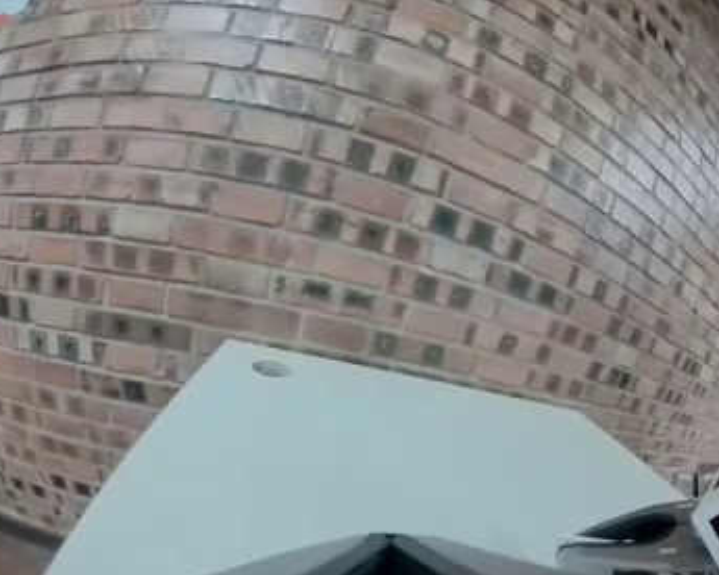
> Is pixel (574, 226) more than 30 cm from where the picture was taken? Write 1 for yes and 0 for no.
1
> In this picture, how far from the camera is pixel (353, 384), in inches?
18 in
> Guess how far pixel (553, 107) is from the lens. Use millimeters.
548 mm
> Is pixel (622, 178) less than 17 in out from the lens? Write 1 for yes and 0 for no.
0
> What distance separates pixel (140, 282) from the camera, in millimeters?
504 mm
